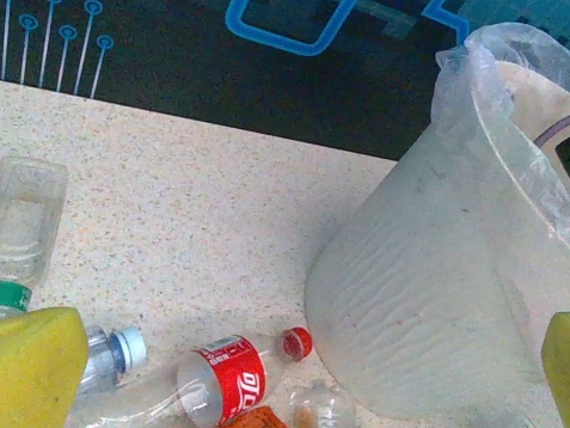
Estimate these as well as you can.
How far should I advance the hand so its fingertips are level with the small bottle at column 117, row 352? Answer: Only counting the approach direction, the small bottle at column 117, row 352 is forward of the fingertip plane by 18.2 cm.
Measure how far the small bottle at column 117, row 352 sits above or below the gripper's centerline in the wrist view. Answer: To line the gripper up with the small bottle at column 117, row 352 in its own frame, it must move 22.0 cm down.
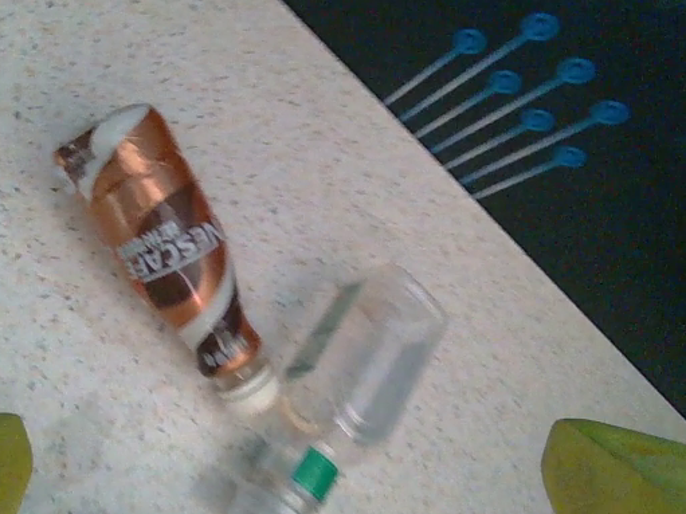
How far should I advance the hand so its fingertips are level with the small bottle at column 126, row 168? Answer: Only counting the approach direction, the small bottle at column 126, row 168 is forward of the fingertip plane by 15.7 cm.
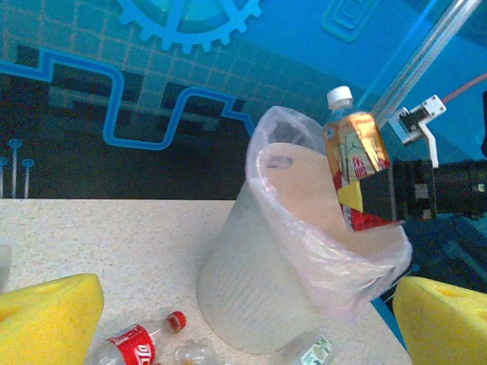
How far should I advance the hand so its fingertips are level with the small bottle at column 141, row 342? Answer: Only counting the approach direction, the small bottle at column 141, row 342 is forward of the fingertip plane by 18.5 cm.
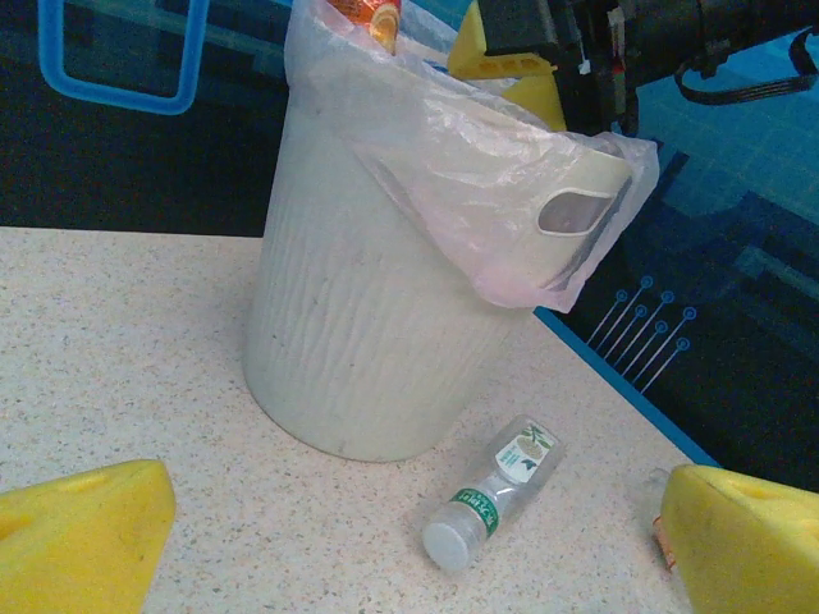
How far should I advance the hand so its fingertips are level with the white-capped bottle at column 504, row 479? Answer: Only counting the approach direction, the white-capped bottle at column 504, row 479 is forward of the fingertip plane by 22.0 cm.
